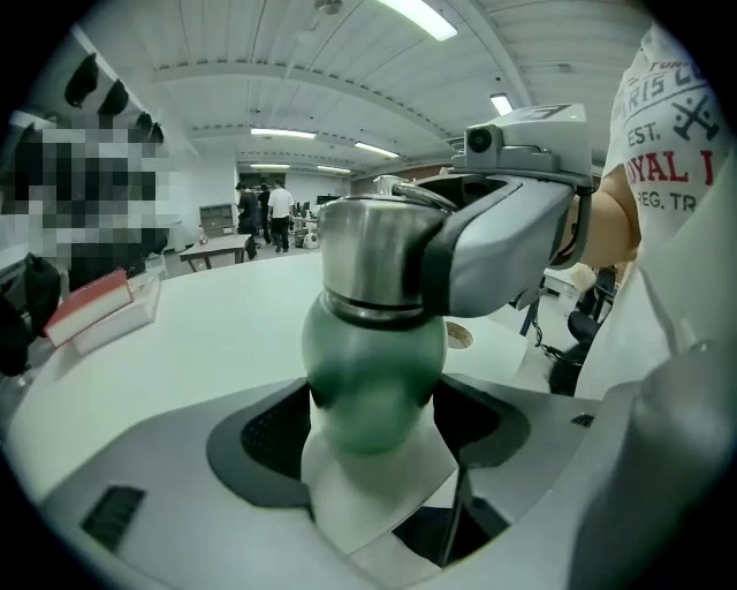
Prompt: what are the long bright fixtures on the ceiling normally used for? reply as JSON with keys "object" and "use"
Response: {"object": "ceiling lights", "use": "lighting up the room"}

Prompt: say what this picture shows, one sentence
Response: A fisheye view from a gripper holding a rounded green object with a silver metallic top over a white table, with a person in a printed white shirt on the right.

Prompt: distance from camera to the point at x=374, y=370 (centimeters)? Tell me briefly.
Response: Estimated at 7.5 centimeters.

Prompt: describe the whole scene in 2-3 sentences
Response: A gripper is over a white table in a large room with a white ceiling and strip lights, with a green, metal-topped object between its jaws. A red book-like item and a white one lie on the left, and someone in a white shirt with red and dark print is close by on the right. A few people stand in the background near another table.

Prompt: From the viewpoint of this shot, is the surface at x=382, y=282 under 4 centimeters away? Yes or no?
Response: no

